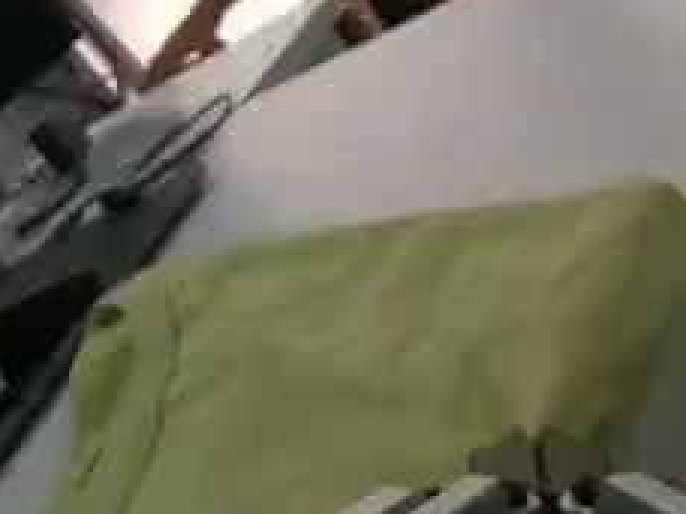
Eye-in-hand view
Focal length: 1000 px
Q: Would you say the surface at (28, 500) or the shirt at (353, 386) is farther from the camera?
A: surface at (28, 500)
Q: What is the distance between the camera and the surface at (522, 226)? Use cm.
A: 30.8
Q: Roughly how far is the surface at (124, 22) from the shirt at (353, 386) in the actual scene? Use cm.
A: 245.3
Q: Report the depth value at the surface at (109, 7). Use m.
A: 2.610
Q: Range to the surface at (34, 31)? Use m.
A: 1.171
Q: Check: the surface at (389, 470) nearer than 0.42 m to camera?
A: Yes.
